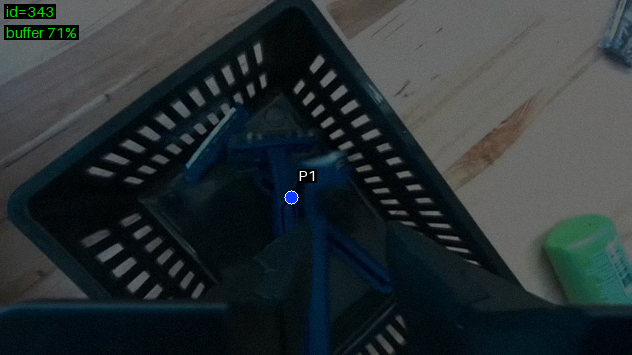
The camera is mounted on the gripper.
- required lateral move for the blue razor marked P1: left
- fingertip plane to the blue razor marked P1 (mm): 24
